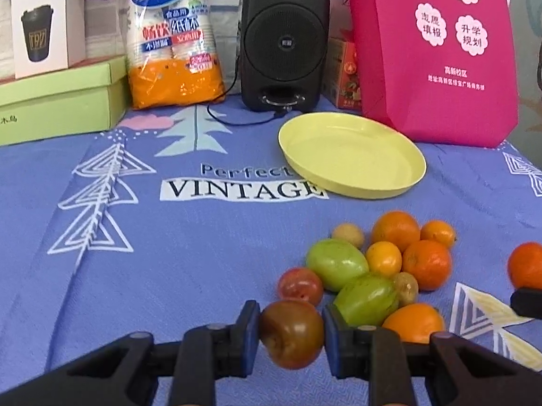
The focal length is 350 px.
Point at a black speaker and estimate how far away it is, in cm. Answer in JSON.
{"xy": [285, 42], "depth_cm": 46.1}
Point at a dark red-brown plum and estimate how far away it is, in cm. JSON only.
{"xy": [292, 334], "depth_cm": 13.8}
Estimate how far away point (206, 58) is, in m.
0.489
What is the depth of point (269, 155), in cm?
42.5
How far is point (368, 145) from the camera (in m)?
0.468
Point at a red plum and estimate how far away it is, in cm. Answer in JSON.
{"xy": [300, 285], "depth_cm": 23.6}
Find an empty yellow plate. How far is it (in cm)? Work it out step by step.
Position in the image: (406, 179)
Opposite edges: (278, 132), (421, 179)
Apparent size = √((421 - 278)² + (179 - 132)²) = 151 px
Actual size ≈ 18.3 cm
Distance from the camera = focal length · actual size / apparent size = 350 · 18.3 / 151 = 42.4 cm
